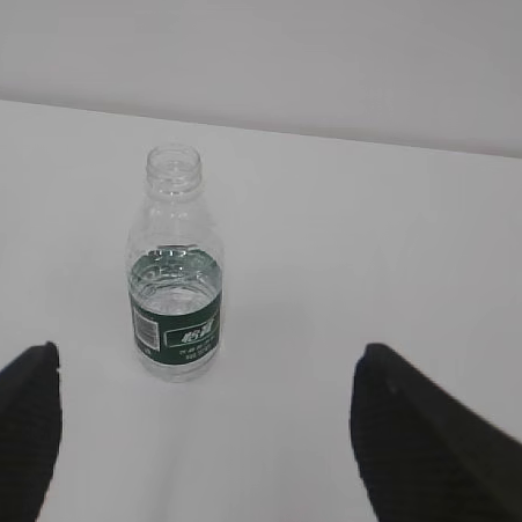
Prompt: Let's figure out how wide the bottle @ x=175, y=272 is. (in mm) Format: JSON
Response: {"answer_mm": 58}

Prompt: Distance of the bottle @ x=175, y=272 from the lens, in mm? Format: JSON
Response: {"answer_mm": 328}

